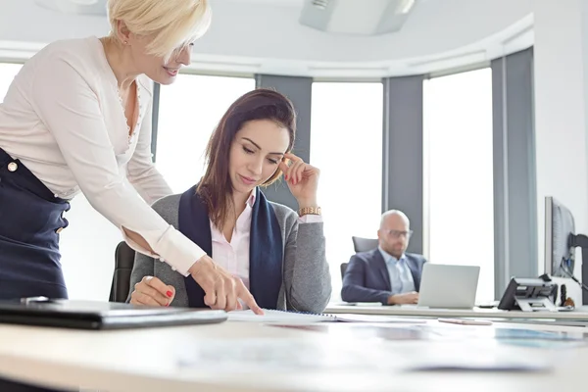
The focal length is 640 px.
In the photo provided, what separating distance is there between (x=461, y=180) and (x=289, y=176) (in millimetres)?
4209

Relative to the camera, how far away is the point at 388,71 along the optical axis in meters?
6.21

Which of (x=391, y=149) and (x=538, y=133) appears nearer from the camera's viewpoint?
(x=538, y=133)

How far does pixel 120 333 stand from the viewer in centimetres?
58

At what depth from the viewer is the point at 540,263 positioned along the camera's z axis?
5020 millimetres

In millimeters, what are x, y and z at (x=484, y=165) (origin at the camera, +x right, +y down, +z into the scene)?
(1686, -273, 5645)

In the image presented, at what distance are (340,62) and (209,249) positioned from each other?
14.9 feet

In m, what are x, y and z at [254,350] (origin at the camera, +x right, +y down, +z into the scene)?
(-0.03, 0.11, 0.47)

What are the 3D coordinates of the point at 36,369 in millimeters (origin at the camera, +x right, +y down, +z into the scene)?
(-157, 106, 389)

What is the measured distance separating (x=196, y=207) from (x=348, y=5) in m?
3.84

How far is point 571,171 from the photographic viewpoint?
4.49 m

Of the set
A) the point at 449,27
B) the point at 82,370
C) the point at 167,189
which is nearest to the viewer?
the point at 82,370

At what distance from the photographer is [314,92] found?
20.9 feet

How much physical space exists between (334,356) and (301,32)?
19.2 feet

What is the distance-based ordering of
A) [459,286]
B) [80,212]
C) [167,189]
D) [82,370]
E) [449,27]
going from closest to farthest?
[82,370] → [167,189] → [459,286] → [80,212] → [449,27]

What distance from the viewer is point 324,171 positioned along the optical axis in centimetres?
612

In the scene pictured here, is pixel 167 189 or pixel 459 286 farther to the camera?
pixel 459 286

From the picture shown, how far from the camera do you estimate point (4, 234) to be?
1294 mm

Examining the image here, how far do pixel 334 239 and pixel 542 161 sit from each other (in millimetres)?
2032

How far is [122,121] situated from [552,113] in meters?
4.03

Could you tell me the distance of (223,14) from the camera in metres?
6.00

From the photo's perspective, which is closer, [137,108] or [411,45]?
[137,108]

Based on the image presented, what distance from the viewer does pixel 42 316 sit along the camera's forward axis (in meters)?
0.62
